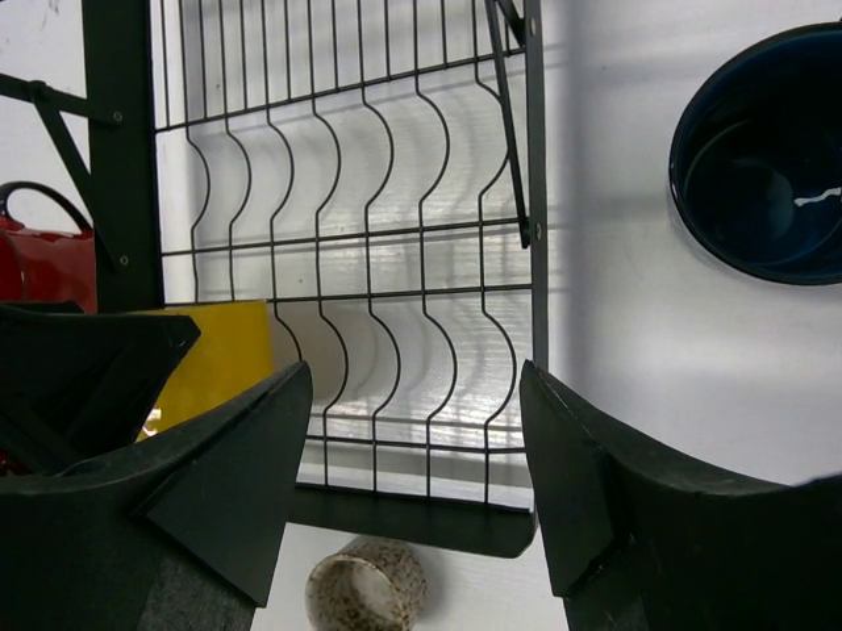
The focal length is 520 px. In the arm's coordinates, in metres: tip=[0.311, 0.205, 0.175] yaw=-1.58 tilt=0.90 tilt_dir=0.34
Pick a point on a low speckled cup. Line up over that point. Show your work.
Low speckled cup: at (370, 585)
Going straight down, the gripper lands at: (529, 336)
Offset right in the picture ≈ -0.108 m
Offset up in the picture ≈ -0.173 m
Picture right, in the arm's axes = (cos(yaw), sin(yaw)) = (cos(-1.58), sin(-1.58)) = (-0.009, -1.000)
Picture up, in the arm's axes = (-sin(yaw), cos(yaw)) = (1.000, -0.009)
Move = offset right * picture right + offset up * picture up = -0.108 * (-0.009, -1.000) + (-0.173) * (1.000, -0.009) = (-0.172, 0.110) m
Goal = tip + move = (0.311, 0.205) + (-0.172, 0.110) = (0.139, 0.315) m
Distance to move = sqrt((-0.172)^2 + 0.110^2) = 0.204 m
Lined up to begin with (within 0.02 m)? 0.204 >= 0.02, so no
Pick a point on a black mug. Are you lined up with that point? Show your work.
Black mug: at (755, 157)
Going straight down, the gripper lands at: (529, 336)
Offset right in the picture ≈ 0.107 m
Offset up in the picture ≈ 0.092 m
Picture right, in the arm's axes = (cos(yaw), sin(yaw)) = (cos(-1.58), sin(-1.58)) = (-0.009, -1.000)
Picture up, in the arm's axes = (-sin(yaw), cos(yaw)) = (1.000, -0.009)
Move = offset right * picture right + offset up * picture up = 0.107 * (-0.009, -1.000) + 0.092 * (1.000, -0.009) = (0.091, -0.108) m
Goal = tip + move = (0.311, 0.205) + (0.091, -0.108) = (0.402, 0.097) m
Distance to move = sqrt(0.091^2 + (-0.108)^2) = 0.141 m
Lined up (within 0.02 m)? 0.141 >= 0.02, so no
